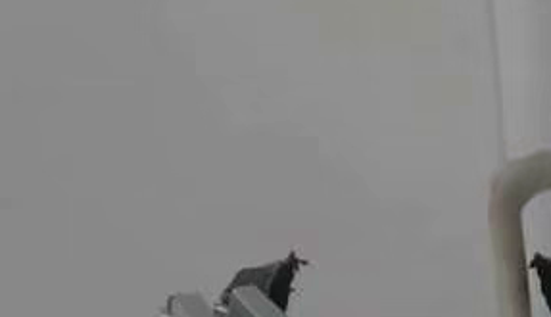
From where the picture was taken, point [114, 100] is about 54.1 cm away.
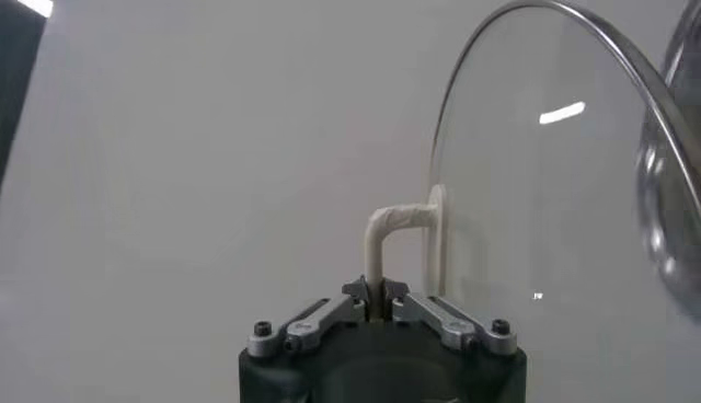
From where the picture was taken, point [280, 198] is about 60.2 cm away.
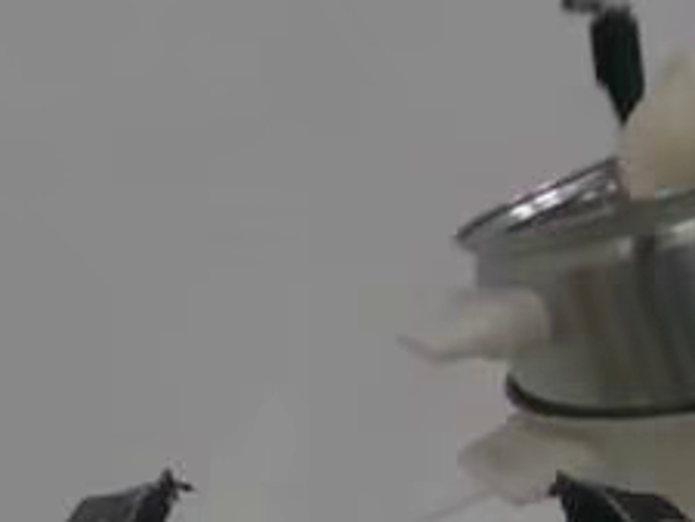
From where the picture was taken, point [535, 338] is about 37.1 cm away.
